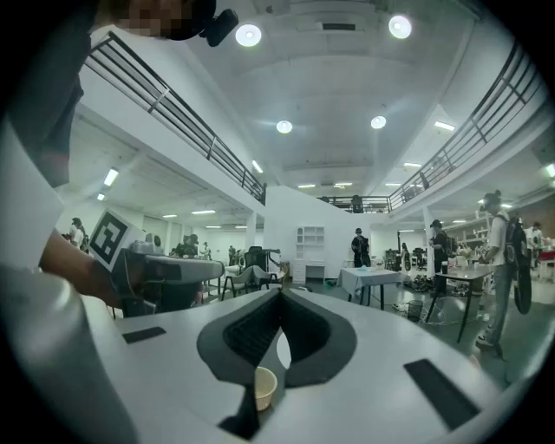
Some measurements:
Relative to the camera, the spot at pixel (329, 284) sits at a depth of 3.85 m.
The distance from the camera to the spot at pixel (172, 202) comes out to 4.13 m.
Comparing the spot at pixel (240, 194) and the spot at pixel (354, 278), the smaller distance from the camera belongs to the spot at pixel (354, 278).
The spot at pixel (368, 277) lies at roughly 1.62 m from the camera.
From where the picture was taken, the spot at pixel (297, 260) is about 4.34 m away.
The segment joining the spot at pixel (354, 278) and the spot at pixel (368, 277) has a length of 0.21 m.
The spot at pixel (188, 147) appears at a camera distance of 1.90 m.
